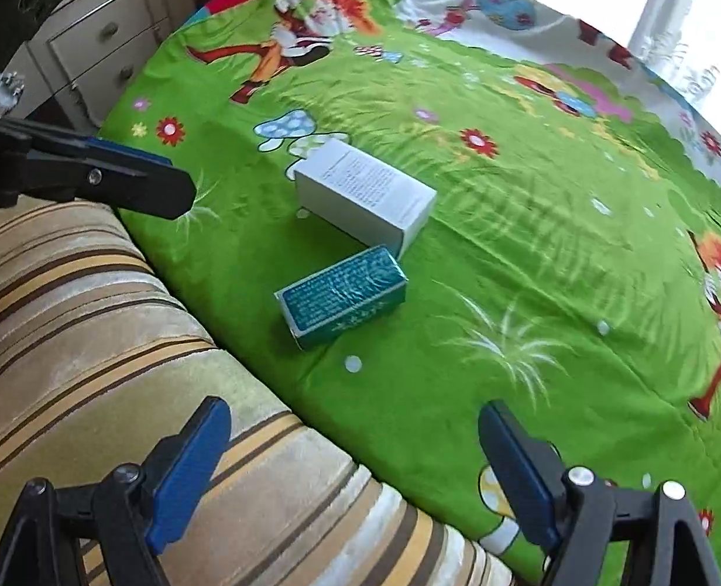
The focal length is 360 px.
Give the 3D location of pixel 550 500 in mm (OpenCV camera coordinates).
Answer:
(43, 46, 63)

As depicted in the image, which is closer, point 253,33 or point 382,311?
point 382,311

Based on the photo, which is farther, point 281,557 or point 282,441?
point 282,441

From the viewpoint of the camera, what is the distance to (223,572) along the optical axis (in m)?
0.093

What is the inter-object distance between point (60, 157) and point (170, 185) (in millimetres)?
44

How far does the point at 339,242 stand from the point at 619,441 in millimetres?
237

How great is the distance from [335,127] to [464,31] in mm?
323

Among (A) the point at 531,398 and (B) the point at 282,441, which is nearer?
(B) the point at 282,441

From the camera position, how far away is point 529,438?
8.4 cm

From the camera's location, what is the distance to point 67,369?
12.4 cm

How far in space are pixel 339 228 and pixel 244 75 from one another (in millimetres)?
242

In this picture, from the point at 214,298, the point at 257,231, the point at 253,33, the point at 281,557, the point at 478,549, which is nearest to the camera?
the point at 281,557

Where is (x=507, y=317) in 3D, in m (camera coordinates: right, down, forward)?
(0.095, 0.015, 0.219)

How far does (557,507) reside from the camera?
0.060 meters

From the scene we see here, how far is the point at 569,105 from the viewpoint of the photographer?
1.133 ft

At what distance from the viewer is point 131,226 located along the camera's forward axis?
249 mm

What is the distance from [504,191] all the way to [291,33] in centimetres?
32.0

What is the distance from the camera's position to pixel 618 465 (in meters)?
0.173

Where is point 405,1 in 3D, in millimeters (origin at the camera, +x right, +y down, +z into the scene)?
(71, -447, 416)

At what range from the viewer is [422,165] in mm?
275

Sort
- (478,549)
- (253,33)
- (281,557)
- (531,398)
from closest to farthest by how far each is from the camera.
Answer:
1. (281,557)
2. (478,549)
3. (531,398)
4. (253,33)

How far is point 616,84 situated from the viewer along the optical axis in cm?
36.3

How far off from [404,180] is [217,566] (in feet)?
0.737
